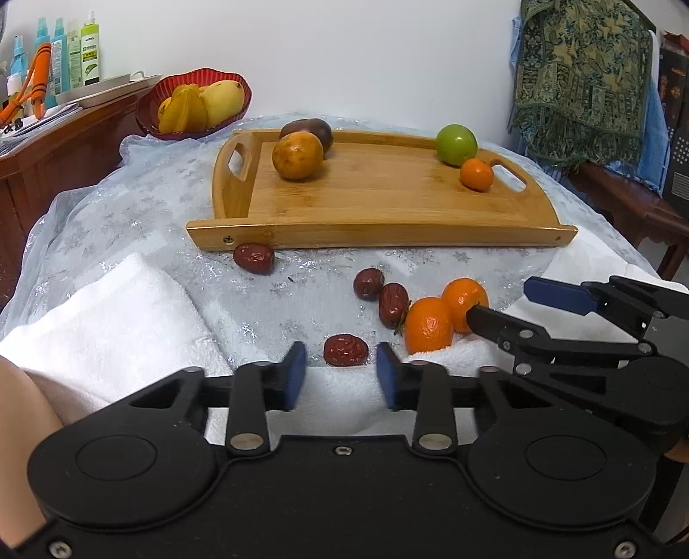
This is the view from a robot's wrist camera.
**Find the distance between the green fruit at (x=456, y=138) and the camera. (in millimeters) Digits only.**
382

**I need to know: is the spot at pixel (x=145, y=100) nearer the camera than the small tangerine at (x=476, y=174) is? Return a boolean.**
false

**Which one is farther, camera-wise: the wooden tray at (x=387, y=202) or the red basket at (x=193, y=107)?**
red basket

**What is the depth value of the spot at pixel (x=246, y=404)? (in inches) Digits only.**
2.9

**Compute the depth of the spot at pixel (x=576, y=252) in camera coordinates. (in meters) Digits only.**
0.291

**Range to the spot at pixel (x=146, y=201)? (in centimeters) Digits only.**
30.0

